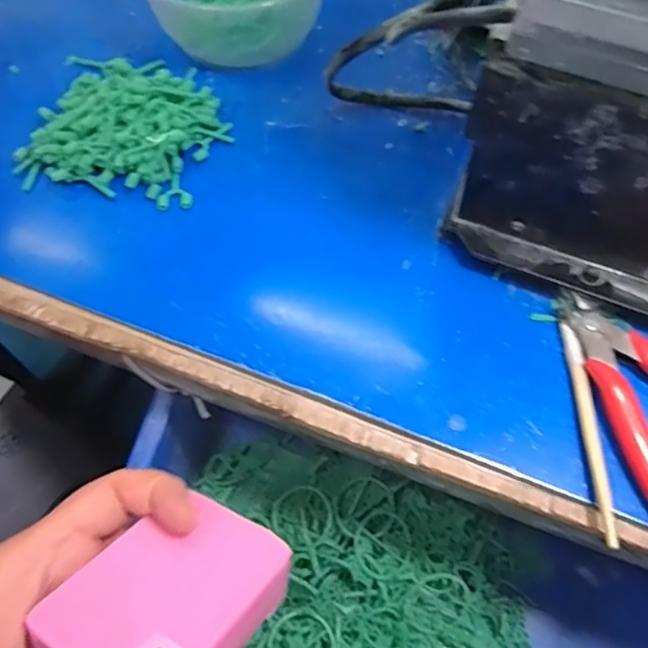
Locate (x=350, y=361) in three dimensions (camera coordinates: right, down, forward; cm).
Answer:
(1.3, 1.7, 28.7)

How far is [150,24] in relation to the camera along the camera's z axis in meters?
0.410

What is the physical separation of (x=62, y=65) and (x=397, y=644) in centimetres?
40.8

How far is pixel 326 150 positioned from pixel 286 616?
267mm

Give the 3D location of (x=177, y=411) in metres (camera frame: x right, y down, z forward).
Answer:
(-0.083, 0.049, 0.357)

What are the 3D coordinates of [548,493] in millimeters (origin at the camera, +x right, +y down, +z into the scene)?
(97, 73, 255)

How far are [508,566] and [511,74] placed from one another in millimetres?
282

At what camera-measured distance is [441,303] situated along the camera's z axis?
301 mm

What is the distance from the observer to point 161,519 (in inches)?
9.26

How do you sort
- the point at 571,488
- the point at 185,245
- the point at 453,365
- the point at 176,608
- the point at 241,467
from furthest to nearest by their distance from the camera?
the point at 241,467, the point at 185,245, the point at 453,365, the point at 571,488, the point at 176,608

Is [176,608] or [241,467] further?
[241,467]

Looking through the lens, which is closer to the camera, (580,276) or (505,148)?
(505,148)

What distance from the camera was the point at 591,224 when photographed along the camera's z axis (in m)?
0.270

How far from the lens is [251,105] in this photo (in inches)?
14.78

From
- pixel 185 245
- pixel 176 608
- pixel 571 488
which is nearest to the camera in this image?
pixel 176 608

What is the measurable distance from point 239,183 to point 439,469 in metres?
0.191

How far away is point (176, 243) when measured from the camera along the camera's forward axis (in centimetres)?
33.0

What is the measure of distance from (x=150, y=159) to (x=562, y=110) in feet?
0.728

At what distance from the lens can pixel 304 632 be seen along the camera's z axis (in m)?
0.343

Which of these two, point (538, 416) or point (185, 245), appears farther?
point (185, 245)

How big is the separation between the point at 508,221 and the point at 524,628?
235mm

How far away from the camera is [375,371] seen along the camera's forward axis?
0.283 meters

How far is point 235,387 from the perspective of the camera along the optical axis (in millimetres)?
288
